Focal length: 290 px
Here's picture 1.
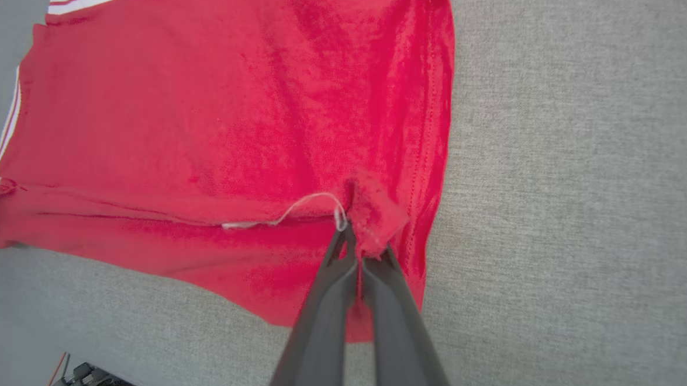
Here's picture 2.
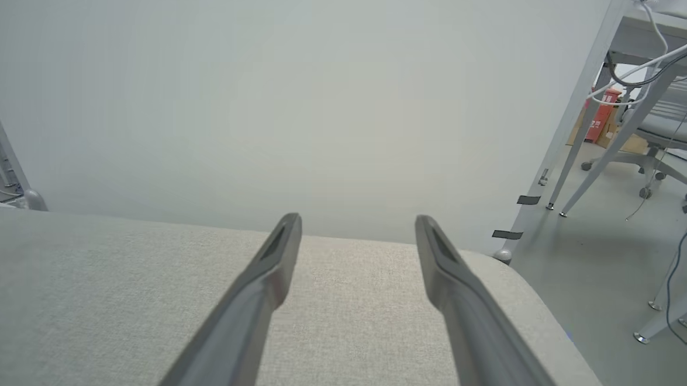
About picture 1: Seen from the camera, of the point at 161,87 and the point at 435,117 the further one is the point at 161,87.
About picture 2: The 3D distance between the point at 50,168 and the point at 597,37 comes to one hundred fifteen centimetres.
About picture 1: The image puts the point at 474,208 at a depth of fourteen centimetres.
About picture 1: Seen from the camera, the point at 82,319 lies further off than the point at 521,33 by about six centimetres.
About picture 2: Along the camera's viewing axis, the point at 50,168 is sixty-six centimetres out.
